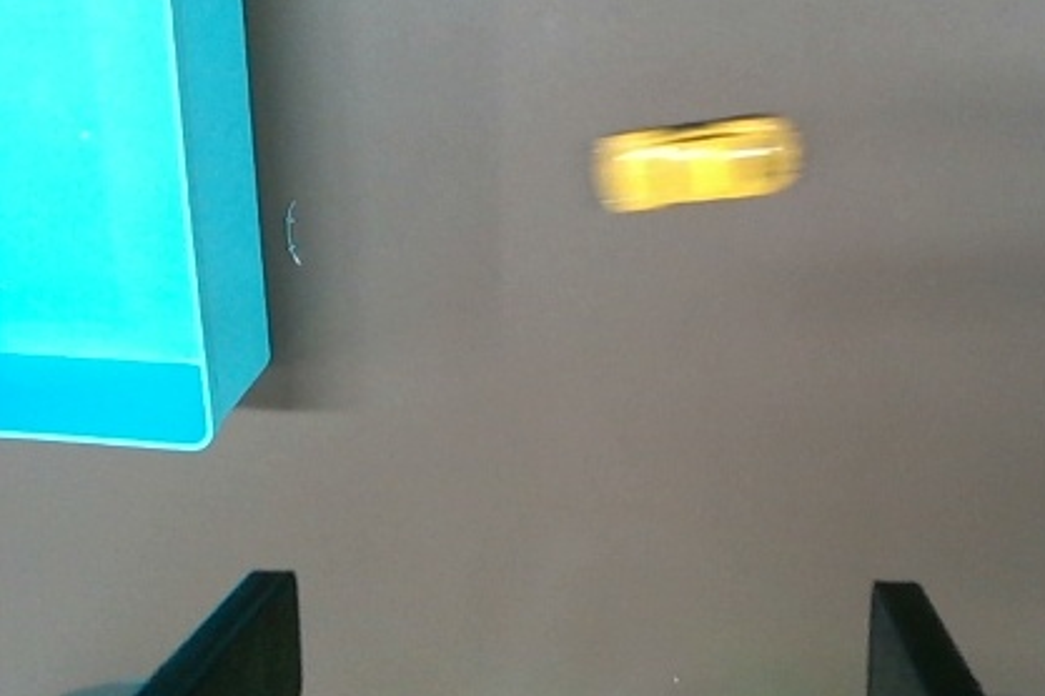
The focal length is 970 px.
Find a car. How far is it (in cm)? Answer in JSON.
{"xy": [697, 163], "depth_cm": 59.9}
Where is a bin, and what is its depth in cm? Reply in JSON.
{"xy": [231, 158], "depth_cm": 58.6}
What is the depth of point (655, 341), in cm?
63.2
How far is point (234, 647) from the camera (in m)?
0.128
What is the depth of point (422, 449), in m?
0.662
